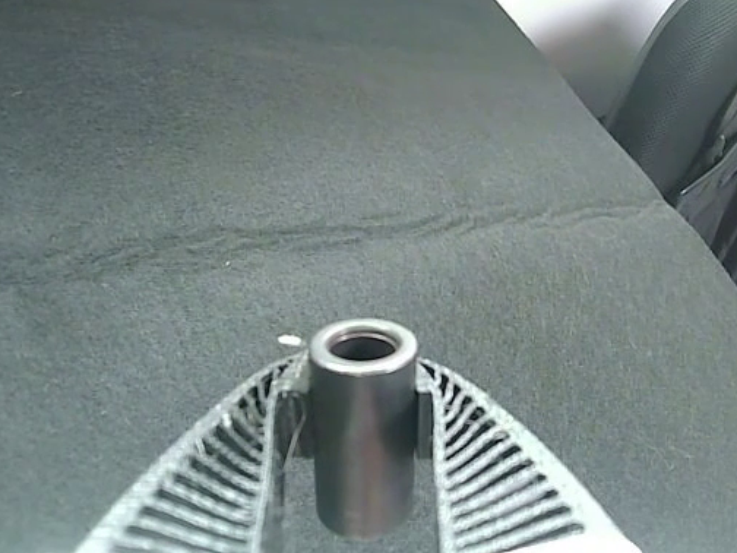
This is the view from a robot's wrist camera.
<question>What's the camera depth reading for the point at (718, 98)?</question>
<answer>24.5 inches or so.</answer>
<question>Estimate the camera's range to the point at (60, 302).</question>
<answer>The depth is 9.0 inches.</answer>
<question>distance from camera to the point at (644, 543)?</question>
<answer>Depth: 10.6 inches.</answer>
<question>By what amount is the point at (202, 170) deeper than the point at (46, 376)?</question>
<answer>Roughly 3.4 inches.</answer>
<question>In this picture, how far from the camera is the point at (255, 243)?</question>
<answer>11.2 inches, roughly.</answer>
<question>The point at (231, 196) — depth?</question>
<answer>11.7 inches.</answer>
